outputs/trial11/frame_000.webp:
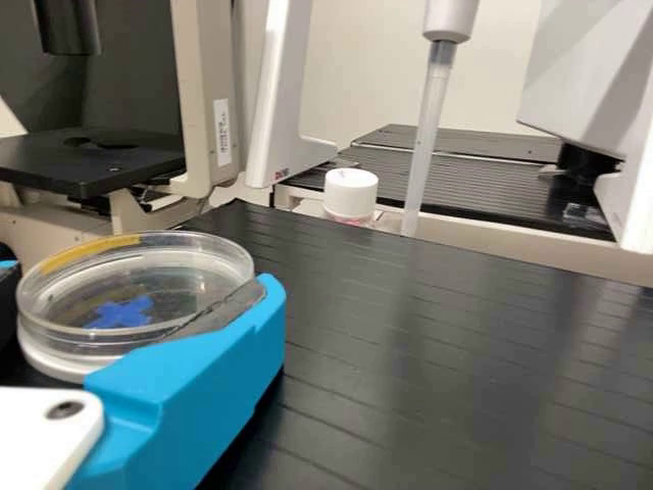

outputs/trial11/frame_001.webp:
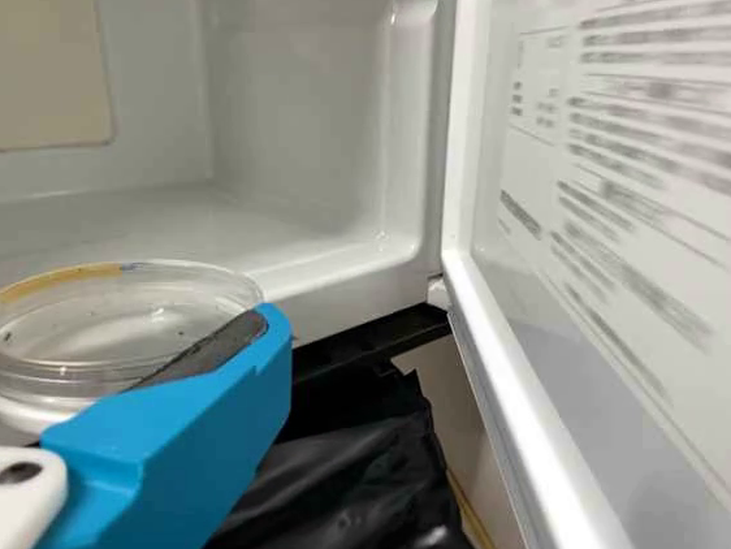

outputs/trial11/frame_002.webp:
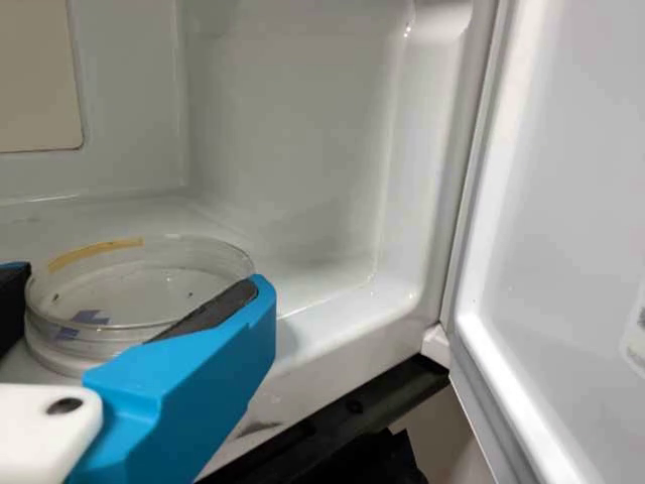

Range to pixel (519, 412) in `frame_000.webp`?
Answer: roughly 0.16 metres
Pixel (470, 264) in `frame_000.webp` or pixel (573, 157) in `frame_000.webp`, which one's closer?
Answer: pixel (470, 264) in `frame_000.webp`
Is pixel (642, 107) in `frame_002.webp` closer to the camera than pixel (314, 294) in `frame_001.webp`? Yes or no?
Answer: yes
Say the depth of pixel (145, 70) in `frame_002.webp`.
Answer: roughly 0.37 metres
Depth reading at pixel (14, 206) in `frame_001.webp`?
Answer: roughly 0.44 metres
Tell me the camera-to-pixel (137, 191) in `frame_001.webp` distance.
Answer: roughly 0.49 metres
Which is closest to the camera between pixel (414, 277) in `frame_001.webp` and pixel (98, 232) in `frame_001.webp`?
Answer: pixel (414, 277) in `frame_001.webp`
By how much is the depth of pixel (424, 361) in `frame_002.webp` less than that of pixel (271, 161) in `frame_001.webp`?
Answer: 0.22 metres
